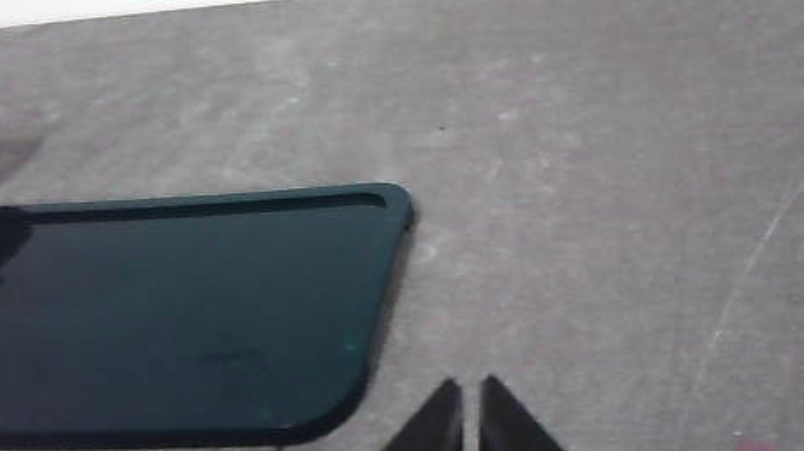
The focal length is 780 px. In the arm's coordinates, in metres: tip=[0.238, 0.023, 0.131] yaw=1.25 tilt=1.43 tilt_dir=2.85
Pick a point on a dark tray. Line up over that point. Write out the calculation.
Dark tray: pixel (144, 313)
Going straight down, the gripper lands: below the image
Gap right in the image ≈ -0.164 m
Gap up in the image ≈ 0.187 m
Image right, in the arm's axes = (cos(yaw), sin(yaw)) = (cos(1.25), sin(1.25)) = (0.315, 0.949)
Image up, in the arm's axes = (-sin(yaw), cos(yaw)) = (-0.949, 0.315)
Move = gap right × image right + gap up × image up = -0.164 × (0.315, 0.949) + 0.187 × (-0.949, 0.315) = (-0.229, -0.097) m
Target = tip + move = (0.238, 0.023) + (-0.229, -0.097) = (0.009, -0.074) m
Distance to move = √((-0.229)² + (-0.097)²) = 0.249 m
Lined up to begin with (within 0.02 m)? 0.249 ≥ 0.02, so no
